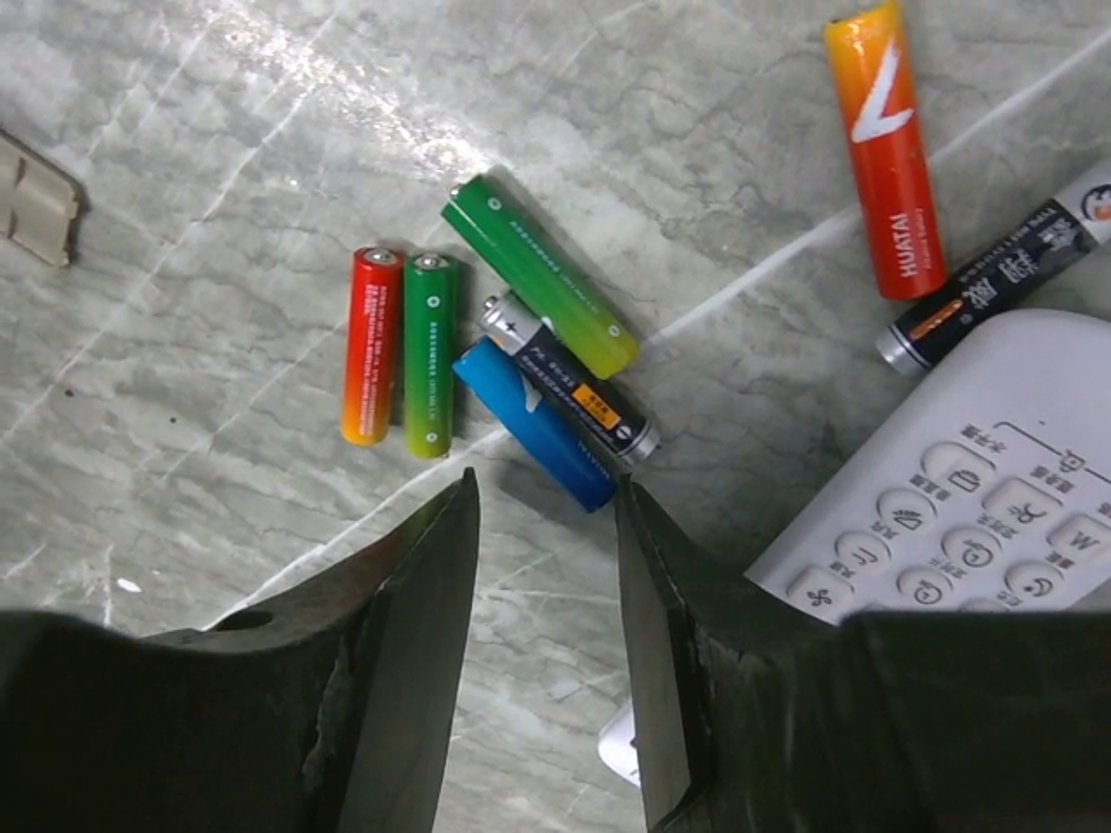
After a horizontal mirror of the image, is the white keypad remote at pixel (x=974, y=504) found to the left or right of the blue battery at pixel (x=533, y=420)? left
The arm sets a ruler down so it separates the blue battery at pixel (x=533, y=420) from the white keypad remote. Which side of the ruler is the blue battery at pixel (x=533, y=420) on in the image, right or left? left
